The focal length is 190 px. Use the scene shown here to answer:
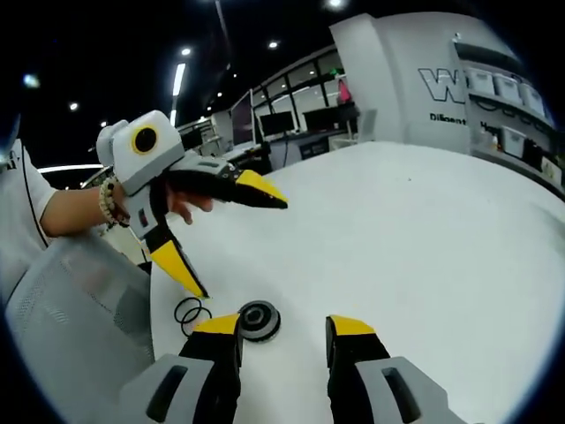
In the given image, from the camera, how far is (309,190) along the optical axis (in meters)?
0.450

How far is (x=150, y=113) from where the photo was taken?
11.4 centimetres

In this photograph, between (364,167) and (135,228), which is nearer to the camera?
(135,228)

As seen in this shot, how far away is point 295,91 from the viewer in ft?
10.942

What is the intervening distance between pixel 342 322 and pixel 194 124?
598.6 cm

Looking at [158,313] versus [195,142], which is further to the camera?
[195,142]

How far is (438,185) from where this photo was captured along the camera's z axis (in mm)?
324

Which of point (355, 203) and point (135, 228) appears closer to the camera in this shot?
point (135, 228)

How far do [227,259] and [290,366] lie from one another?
7.58 inches

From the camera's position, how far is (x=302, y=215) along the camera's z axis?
0.343 meters

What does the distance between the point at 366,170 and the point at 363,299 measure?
44.6cm

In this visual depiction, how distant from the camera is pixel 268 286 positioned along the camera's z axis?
0.211 meters

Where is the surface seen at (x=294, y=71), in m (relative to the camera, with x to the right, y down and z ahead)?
(0.206, -3.297, 3.018)

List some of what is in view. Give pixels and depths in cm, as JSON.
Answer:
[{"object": "wall", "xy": [397, 88], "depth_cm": 138.2}]

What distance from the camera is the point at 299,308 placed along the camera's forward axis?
0.175 meters

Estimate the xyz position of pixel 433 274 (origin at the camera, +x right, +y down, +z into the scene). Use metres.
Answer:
(0.168, 0.056, 0.156)

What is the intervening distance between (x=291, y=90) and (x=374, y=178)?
4.113 metres

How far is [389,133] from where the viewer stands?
1.658 metres
